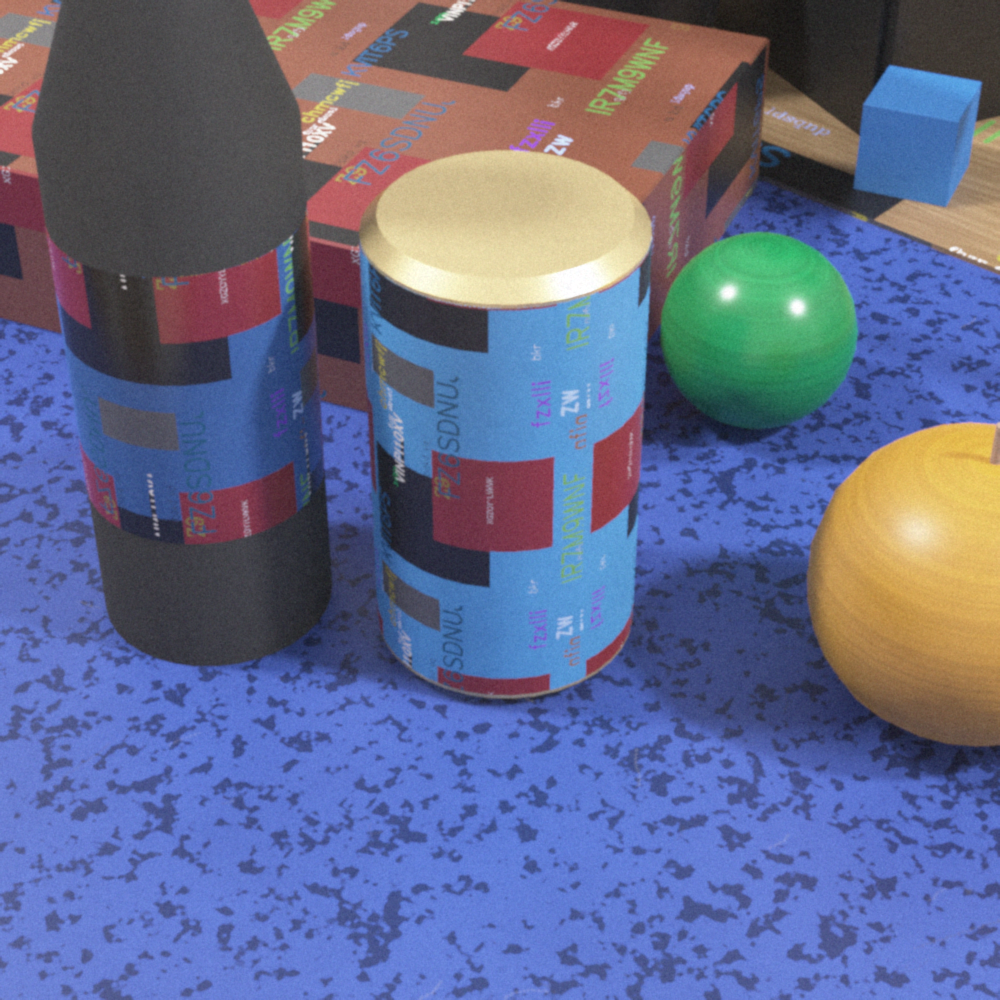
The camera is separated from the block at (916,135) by 68.5 centimeters.
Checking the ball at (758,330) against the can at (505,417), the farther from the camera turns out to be the ball.
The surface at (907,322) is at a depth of 64.1 centimeters.
